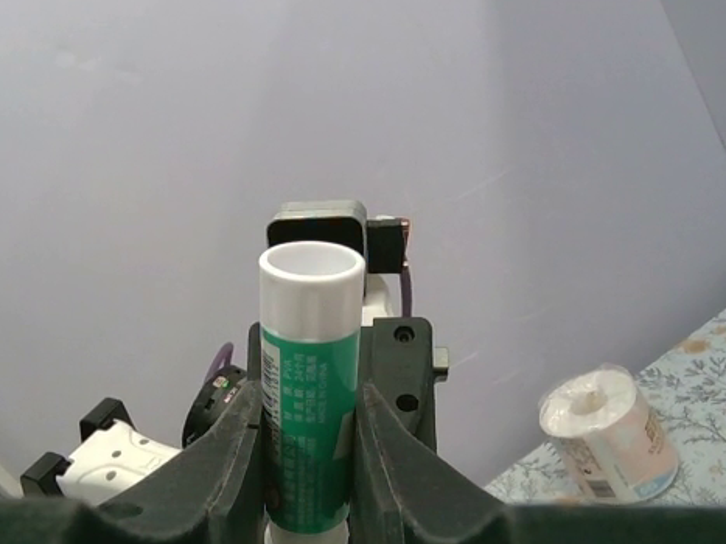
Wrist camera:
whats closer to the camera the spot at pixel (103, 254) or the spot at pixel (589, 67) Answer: The spot at pixel (103, 254).
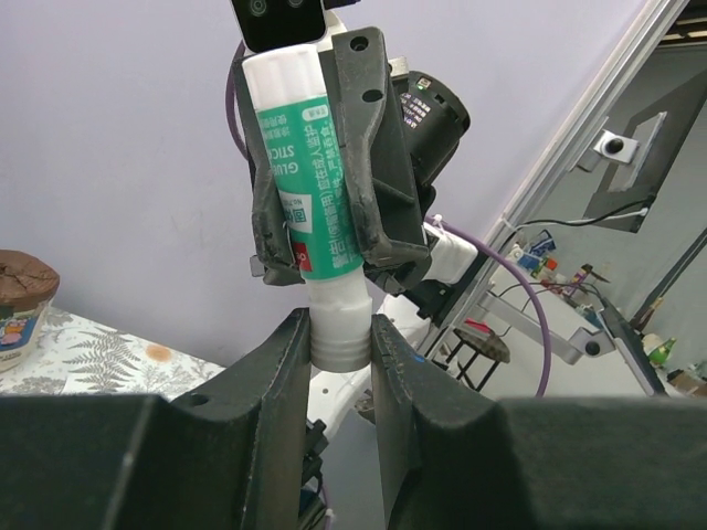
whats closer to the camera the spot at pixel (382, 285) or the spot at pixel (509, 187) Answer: The spot at pixel (382, 285).
